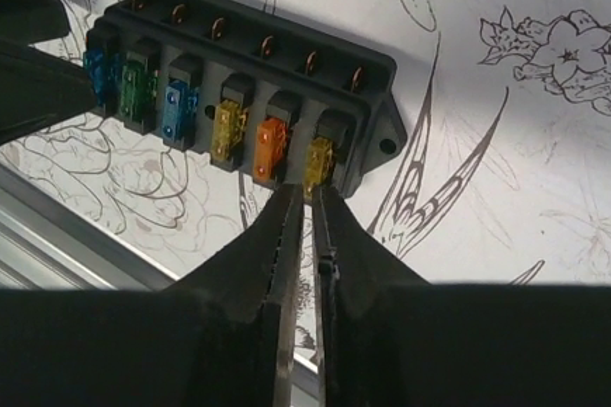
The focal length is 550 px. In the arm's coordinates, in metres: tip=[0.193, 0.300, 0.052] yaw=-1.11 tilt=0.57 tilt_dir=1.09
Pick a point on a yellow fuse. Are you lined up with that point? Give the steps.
Yellow fuse: pixel (231, 115)
Where the gripper would land: (310, 175)
Gap right in the picture ~ -0.024 m
Gap up in the picture ~ 0.016 m
Picture right, in the arm's axes = (cos(yaw), sin(yaw)) = (cos(-1.11), sin(-1.11)) = (0.445, -0.896)
Picture up, in the arm's axes = (-sin(yaw), cos(yaw)) = (0.896, 0.445)
Move = gap right * picture right + gap up * picture up = -0.024 * (0.445, -0.896) + 0.016 * (0.896, 0.445) = (0.004, 0.029) m
Target = tip + move = (0.193, 0.300) + (0.004, 0.029) = (0.197, 0.329) m
Length of the move = sqrt(0.004**2 + 0.029**2) = 0.029 m
Lined up (within 0.02 m)? 0.029 >= 0.02, so no
